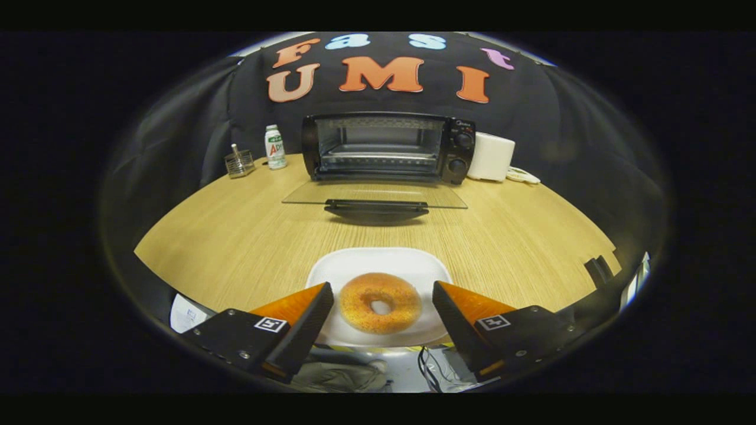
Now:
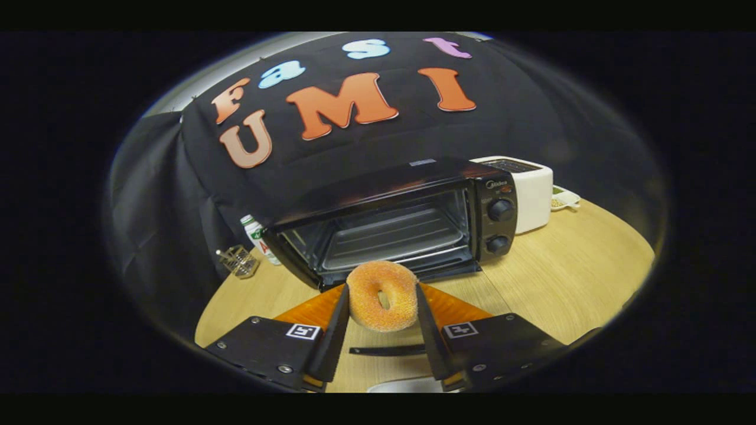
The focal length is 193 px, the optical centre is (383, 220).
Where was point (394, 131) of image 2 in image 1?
[411, 101]
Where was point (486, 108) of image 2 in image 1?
[497, 105]
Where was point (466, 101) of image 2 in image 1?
[482, 96]
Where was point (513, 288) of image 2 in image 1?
[463, 201]
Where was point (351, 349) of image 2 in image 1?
[329, 209]
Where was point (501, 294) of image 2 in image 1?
[452, 200]
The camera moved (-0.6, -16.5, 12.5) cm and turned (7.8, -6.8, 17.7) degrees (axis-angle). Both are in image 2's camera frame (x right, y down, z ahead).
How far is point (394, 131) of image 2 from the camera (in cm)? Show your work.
Same point in image 1: (411, 101)
Lens distortion: too large to triangulate
Depth ≈ 65.9 cm
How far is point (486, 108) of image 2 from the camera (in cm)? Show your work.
Same point in image 1: (497, 105)
Lens distortion: too large to triangulate
Depth ≈ 56.3 cm
